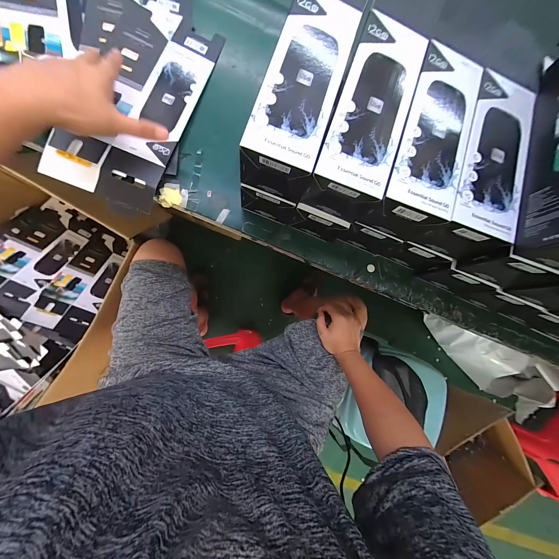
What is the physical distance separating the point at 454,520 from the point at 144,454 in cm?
33.0

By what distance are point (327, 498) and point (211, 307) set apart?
89.2cm

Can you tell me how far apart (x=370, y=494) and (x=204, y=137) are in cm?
57.1

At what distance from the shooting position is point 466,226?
0.851 ft

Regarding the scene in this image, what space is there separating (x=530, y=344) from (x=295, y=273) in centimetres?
75.3

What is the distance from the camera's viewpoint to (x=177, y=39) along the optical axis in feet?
1.272

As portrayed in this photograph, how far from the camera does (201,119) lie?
382mm

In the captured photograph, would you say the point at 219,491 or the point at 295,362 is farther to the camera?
the point at 295,362

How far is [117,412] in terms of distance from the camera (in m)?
0.249

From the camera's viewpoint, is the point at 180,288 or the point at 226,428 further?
the point at 180,288

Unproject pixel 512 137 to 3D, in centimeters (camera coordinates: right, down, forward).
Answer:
(27.4, -16.7, 28.8)

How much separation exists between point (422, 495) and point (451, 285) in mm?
283

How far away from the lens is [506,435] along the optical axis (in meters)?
0.891

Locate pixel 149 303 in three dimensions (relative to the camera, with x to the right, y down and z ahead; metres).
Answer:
(-0.281, 0.052, 0.533)

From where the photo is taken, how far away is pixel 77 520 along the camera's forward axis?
154mm

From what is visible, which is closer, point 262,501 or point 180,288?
point 262,501

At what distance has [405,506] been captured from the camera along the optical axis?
286 mm

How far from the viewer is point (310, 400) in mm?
524

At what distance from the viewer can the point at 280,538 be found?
21.1 cm

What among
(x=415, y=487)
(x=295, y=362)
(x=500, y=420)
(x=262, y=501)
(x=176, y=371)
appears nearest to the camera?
(x=262, y=501)

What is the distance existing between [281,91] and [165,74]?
253 millimetres

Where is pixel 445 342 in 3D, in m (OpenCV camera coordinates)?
(0.797, 0.301, 1.179)

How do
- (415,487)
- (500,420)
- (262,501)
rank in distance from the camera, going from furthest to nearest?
(500,420) > (415,487) > (262,501)
